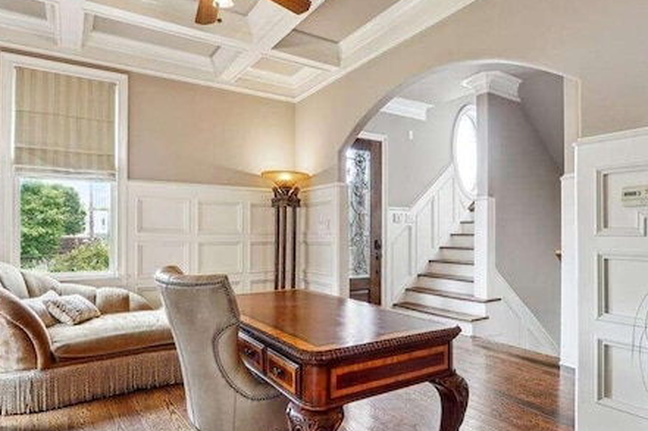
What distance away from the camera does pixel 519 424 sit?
8.27 ft

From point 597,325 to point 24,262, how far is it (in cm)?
467

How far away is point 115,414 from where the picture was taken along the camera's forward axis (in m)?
2.73

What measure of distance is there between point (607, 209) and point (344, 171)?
9.30ft

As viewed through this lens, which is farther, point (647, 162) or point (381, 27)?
point (381, 27)

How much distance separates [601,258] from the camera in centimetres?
216

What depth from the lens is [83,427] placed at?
8.32 feet

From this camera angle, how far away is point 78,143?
13.9ft

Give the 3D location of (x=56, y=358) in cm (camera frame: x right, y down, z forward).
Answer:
(-187, 100, 286)

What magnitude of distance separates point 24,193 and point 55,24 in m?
1.56

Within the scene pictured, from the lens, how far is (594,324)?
216 cm

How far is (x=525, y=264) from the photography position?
5.26 metres

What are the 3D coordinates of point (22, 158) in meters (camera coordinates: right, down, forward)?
(-2.82, -0.52, 3.98)

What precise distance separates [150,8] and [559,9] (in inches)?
121

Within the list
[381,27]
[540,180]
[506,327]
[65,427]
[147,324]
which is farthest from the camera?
[540,180]

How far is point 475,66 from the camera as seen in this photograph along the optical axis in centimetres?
504

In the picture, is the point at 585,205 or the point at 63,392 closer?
the point at 585,205

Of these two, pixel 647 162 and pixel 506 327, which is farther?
pixel 506 327

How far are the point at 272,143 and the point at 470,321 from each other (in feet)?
10.6

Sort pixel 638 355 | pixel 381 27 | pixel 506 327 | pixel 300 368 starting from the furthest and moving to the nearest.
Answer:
pixel 506 327, pixel 381 27, pixel 638 355, pixel 300 368

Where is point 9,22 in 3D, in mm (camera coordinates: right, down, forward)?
(-2797, -1699, 3866)

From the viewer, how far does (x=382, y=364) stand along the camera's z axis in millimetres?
1468

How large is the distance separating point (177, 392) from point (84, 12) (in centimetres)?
312
